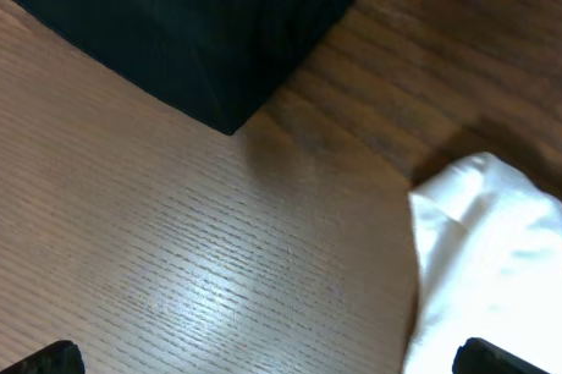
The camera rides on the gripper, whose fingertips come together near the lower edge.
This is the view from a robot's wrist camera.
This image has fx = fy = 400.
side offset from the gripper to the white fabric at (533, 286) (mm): 124 right
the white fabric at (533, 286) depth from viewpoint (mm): 184
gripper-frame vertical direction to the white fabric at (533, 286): down
